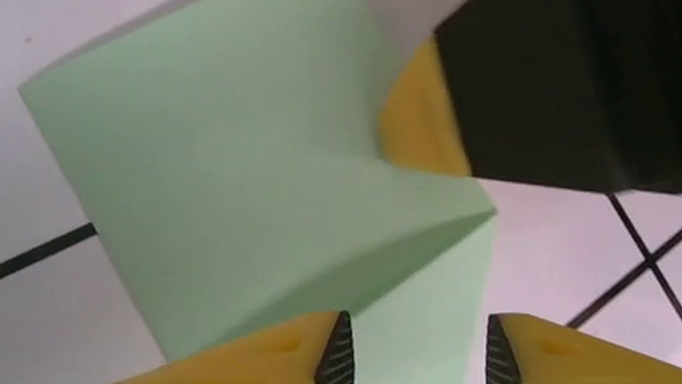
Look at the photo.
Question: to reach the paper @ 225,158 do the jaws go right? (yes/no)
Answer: no

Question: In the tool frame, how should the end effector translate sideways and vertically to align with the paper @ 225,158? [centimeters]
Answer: 5.8 centimeters to the left; 2.4 centimeters down

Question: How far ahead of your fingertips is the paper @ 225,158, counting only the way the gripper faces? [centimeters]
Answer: approx. 9.4 centimeters

